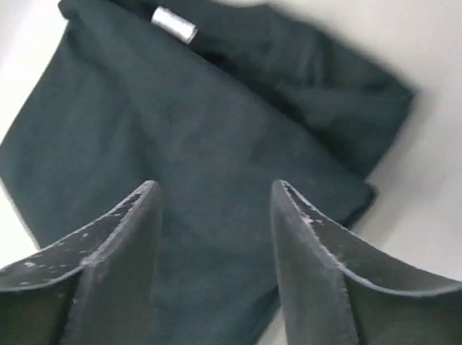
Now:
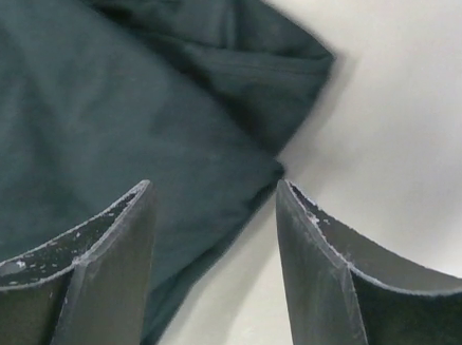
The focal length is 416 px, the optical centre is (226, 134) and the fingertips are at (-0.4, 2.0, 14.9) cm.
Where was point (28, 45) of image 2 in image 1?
[134, 86]
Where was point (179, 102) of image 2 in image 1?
[272, 134]
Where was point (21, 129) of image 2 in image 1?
[129, 158]
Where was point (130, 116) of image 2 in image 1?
[228, 146]
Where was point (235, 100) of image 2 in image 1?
[325, 131]
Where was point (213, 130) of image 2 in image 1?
[306, 158]
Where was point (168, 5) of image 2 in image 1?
[260, 49]
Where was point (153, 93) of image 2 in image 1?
[249, 125]
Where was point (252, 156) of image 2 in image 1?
[344, 181]
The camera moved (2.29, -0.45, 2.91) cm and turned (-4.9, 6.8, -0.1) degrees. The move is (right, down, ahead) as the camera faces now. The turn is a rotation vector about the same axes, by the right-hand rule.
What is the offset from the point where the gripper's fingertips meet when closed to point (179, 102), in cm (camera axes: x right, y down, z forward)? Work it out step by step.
Match in image 1: (272, 134)
Lens distortion: small
Without the rotation = (272, 134) rotated by (4.9, -6.8, 0.1) degrees = (223, 98)
Parallax in x = 223 - 179 = 44 px
Pixels from centre = 223 - 226 = -3 px
Depth = (focal length * move right - pixels from centre * move ahead) / parallax = (416 * 2.29 - (-3) * 2.91) / 44 = (952.64 - (-8.73)) / 44 = 961.37 / 44 = 21.8 cm
Right of the camera = (x - centre x) * depth / focal length = (179 - 226) * 21.8 / 416 = -2.5 cm
Down from the camera = (y - centre y) * depth / focal length = (102 - 134) * 21.8 / 416 = -1.7 cm
From the fingertips = (right, down, depth) - fingertips = (-2.5, -1.7, 21.8) - (-0.4, 2.0, 14.9) = (-2.1, -3.7, 6.9) cm
Between the fingers? no
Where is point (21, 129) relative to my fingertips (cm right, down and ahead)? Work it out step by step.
Match in image 1: (129, 158)
Lens distortion: small
Without the rotation = (129, 158) rotated by (4.9, -6.8, 0.1) degrees = (75, 122)
Parallax in x = 75 - 21 = 54 px
Pixels from centre = 75 - 226 = -151 px
Depth = (focal length * move right - pixels from centre * move ahead) / parallax = (416 * 2.29 - (-151) * 2.91) / 54 = (952.64 - (-439.41)) / 54 = 1392.05 / 54 = 25.8 cm
Right of the camera = (x - centre x) * depth / focal length = (21 - 226) * 25.8 / 416 = -12.7 cm
Down from the camera = (y - centre y) * depth / focal length = (129 - 134) * 25.8 / 416 = -0.3 cm
From the fingertips = (right, down, depth) - fingertips = (-12.7, -0.3, 25.8) - (-0.4, 2.0, 14.9) = (-12.3, -2.3, 10.9) cm
Between the fingers? no
